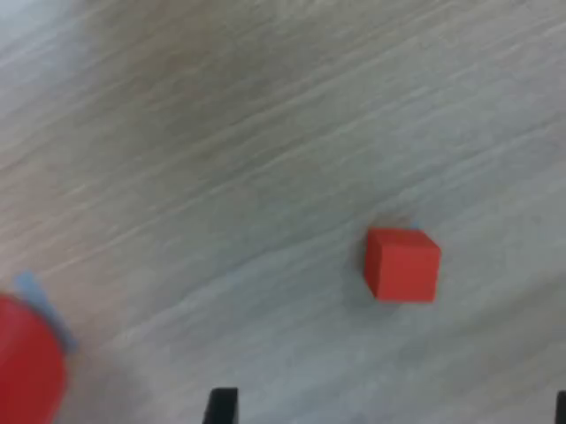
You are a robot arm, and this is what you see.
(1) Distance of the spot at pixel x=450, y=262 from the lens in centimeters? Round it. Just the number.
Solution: 26
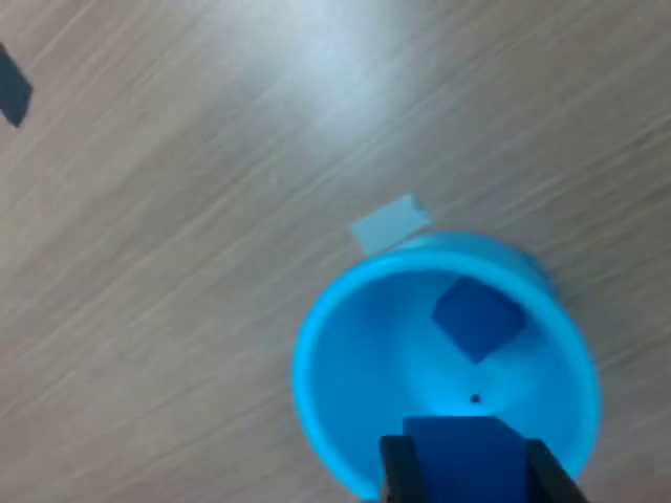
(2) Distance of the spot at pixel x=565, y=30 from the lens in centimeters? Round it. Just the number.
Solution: 24
